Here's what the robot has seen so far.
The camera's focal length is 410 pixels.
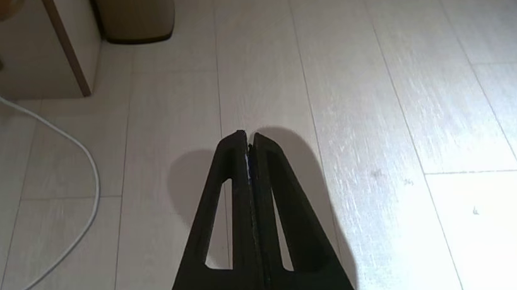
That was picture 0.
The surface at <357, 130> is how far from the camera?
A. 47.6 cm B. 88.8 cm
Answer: B. 88.8 cm
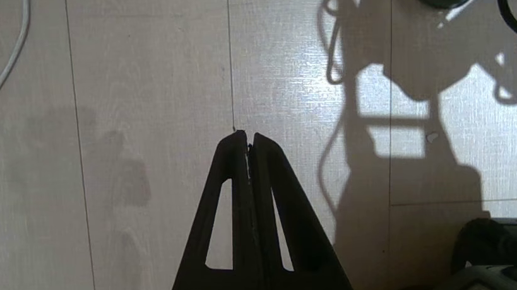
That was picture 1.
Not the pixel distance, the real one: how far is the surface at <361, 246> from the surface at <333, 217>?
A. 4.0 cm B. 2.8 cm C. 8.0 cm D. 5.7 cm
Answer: D. 5.7 cm
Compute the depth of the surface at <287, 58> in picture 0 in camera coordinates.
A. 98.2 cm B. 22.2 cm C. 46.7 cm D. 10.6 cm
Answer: A. 98.2 cm
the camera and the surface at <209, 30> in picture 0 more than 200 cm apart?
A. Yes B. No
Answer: B. No
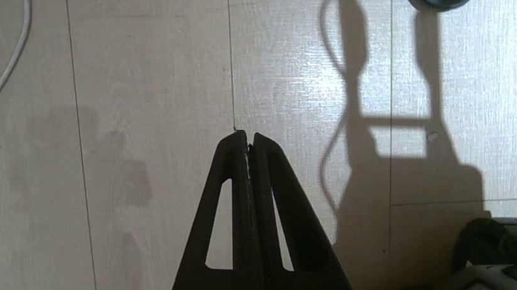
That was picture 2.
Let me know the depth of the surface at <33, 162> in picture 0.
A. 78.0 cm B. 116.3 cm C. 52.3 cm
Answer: A. 78.0 cm
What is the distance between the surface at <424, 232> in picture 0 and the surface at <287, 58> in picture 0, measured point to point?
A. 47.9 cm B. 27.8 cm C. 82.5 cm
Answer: A. 47.9 cm
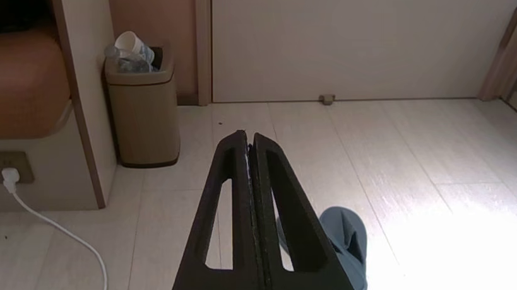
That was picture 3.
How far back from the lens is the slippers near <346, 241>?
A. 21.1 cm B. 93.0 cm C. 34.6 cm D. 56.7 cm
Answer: B. 93.0 cm
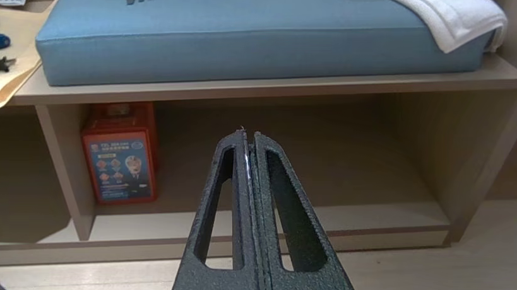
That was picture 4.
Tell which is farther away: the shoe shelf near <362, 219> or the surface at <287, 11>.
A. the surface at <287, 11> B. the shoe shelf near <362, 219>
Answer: B. the shoe shelf near <362, 219>
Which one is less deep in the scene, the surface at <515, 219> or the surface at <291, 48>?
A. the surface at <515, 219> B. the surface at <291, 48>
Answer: B. the surface at <291, 48>
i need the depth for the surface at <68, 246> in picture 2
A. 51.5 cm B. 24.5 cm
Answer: A. 51.5 cm
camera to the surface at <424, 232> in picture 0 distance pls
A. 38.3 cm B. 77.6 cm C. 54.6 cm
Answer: B. 77.6 cm
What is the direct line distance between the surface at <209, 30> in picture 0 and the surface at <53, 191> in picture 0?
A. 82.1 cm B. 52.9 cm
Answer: B. 52.9 cm
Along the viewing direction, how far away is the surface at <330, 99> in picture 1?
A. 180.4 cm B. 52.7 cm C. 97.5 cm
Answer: B. 52.7 cm
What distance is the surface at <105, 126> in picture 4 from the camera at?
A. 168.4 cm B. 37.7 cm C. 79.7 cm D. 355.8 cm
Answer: C. 79.7 cm
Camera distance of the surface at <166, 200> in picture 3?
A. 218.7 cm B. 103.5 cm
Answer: B. 103.5 cm
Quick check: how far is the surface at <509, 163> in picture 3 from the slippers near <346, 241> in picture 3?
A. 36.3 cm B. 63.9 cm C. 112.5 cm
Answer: B. 63.9 cm
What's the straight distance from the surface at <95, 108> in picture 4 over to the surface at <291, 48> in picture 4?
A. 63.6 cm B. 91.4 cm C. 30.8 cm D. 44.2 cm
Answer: D. 44.2 cm
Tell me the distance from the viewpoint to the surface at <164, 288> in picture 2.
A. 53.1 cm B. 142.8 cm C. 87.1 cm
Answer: A. 53.1 cm
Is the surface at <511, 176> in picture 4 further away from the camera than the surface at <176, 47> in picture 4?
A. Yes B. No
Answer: A. Yes
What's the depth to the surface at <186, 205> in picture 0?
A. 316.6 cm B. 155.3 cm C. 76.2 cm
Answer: C. 76.2 cm
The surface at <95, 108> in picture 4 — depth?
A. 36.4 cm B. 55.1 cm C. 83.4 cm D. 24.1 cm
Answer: C. 83.4 cm
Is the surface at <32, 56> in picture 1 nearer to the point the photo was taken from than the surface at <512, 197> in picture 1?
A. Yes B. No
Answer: A. Yes
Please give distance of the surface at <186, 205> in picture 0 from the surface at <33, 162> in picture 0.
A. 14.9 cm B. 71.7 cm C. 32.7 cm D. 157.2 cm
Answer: C. 32.7 cm
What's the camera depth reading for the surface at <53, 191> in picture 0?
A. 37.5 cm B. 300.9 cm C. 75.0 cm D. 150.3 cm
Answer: C. 75.0 cm
